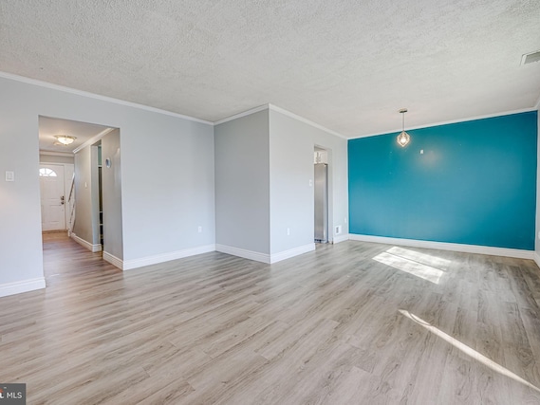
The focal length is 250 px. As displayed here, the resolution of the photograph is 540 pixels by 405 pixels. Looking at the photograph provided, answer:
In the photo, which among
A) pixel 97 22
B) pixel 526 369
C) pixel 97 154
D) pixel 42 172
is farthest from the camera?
pixel 42 172

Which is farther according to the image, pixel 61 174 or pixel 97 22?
pixel 61 174

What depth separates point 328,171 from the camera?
596cm

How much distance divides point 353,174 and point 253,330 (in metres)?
5.16

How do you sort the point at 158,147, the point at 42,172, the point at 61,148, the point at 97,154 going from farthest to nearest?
the point at 42,172 → the point at 61,148 → the point at 97,154 → the point at 158,147

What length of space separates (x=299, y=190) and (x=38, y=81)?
13.2 feet

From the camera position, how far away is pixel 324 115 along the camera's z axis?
15.2ft

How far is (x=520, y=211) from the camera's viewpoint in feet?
14.9

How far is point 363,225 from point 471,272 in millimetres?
2643

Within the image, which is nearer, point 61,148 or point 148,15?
point 148,15

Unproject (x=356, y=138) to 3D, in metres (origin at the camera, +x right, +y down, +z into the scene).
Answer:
(2.15, -1.61, 6.39)

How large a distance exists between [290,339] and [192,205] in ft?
10.9

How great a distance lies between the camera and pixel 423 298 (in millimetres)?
2858

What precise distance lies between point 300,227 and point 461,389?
3.43 m

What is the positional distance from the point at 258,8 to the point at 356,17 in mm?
793

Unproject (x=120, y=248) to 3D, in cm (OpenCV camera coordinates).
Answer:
(-239, 72, 396)

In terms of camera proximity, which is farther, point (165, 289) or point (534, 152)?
point (534, 152)

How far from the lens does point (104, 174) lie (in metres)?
4.47

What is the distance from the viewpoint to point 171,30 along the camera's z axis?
2182 mm

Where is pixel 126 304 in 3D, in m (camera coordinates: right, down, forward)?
(-1.52, 1.09, 2.64)

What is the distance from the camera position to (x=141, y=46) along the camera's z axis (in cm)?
241

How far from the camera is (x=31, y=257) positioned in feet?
9.88

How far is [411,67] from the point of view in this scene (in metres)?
2.92
